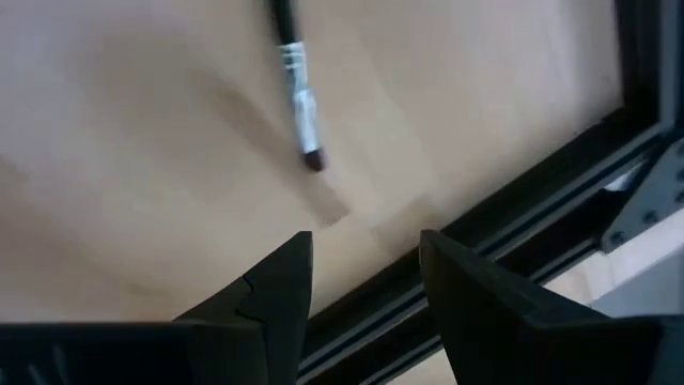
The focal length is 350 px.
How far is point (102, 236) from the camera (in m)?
0.143
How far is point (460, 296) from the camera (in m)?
0.080
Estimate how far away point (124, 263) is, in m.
0.153
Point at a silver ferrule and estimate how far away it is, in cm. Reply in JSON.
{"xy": [293, 49], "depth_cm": 12.1}
